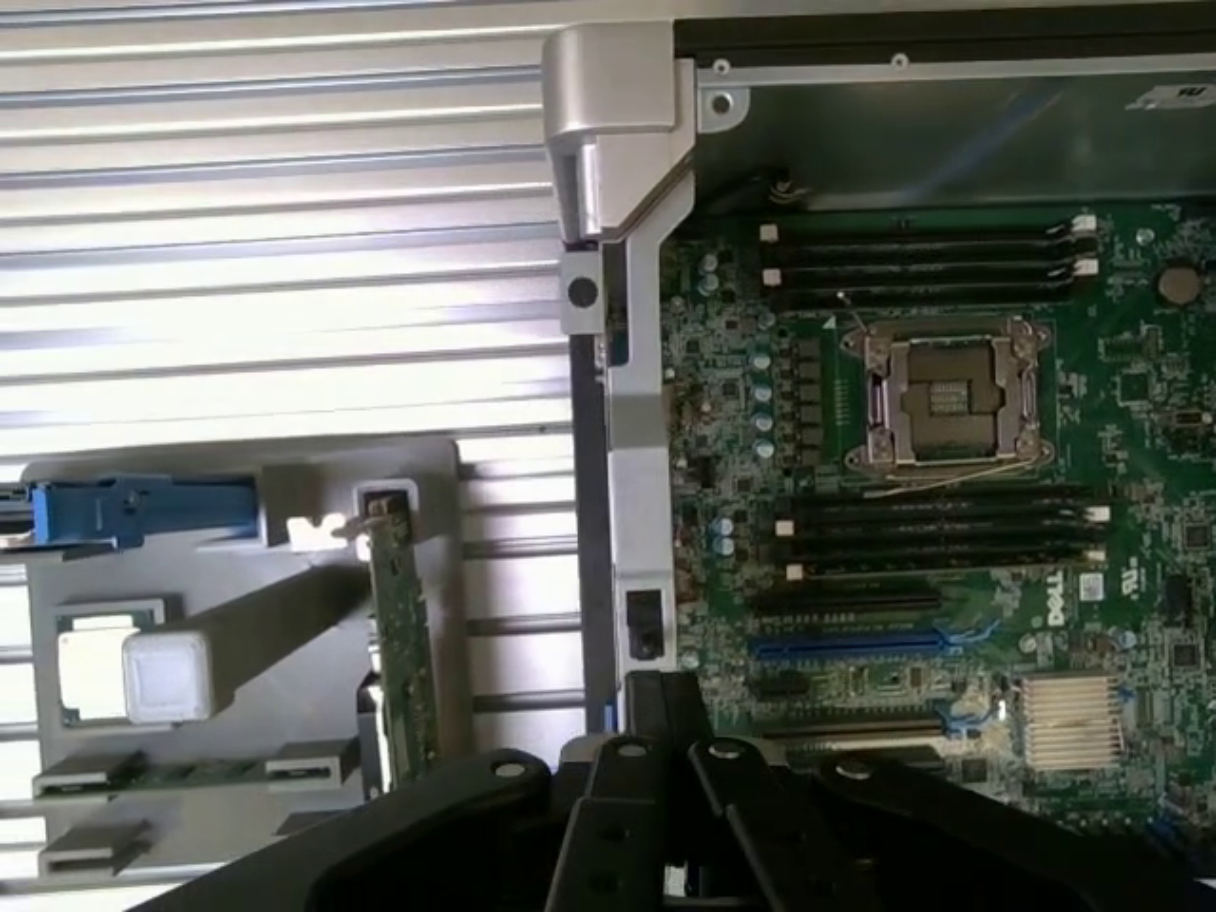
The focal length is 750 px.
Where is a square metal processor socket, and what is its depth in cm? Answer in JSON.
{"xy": [952, 384], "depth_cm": 35.5}
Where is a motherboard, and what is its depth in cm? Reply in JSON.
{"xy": [943, 432], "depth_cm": 35.5}
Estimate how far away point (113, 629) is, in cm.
35.7
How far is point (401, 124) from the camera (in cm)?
37.5
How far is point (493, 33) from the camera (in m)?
0.373
